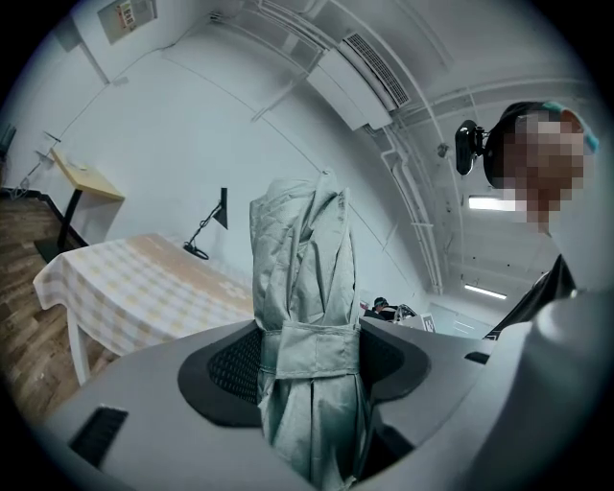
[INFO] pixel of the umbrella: (x=308, y=287)
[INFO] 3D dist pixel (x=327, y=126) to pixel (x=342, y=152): 0.4 meters
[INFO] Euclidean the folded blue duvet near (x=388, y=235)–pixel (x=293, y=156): no folded blue duvet in this image
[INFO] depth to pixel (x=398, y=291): 2.9 meters
